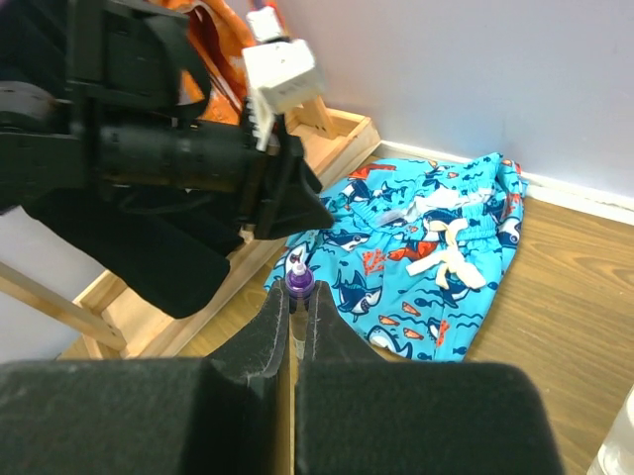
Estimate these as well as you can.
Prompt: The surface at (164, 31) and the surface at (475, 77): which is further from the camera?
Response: The surface at (475, 77), by depth.

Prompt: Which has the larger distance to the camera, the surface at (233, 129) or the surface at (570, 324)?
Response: It's the surface at (570, 324).

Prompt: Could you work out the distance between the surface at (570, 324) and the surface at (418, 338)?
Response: Best guess: 5.9 inches.

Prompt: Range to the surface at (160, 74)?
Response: Depth: 9.9 inches.

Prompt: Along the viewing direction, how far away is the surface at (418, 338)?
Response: It's about 16.2 inches away.

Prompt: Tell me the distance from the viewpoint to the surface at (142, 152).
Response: That's 10.8 inches.

